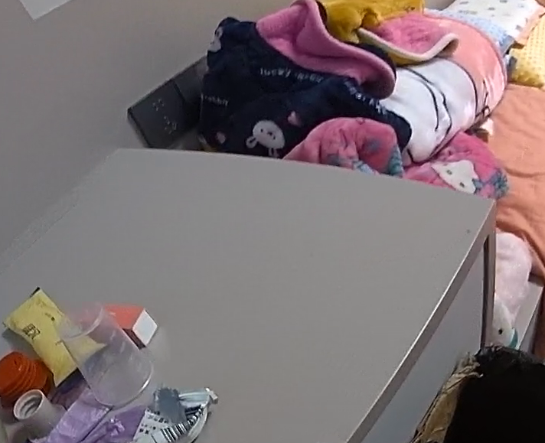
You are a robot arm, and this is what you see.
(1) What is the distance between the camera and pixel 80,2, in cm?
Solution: Around 55.1 centimetres
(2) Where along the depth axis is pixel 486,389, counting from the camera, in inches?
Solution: Around 12.3 inches
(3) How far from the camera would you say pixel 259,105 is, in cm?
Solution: Around 58.8 centimetres
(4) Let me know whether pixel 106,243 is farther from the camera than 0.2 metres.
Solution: Yes
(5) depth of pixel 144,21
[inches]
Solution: Around 24.7 inches
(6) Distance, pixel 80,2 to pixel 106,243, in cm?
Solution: Around 35.8 centimetres
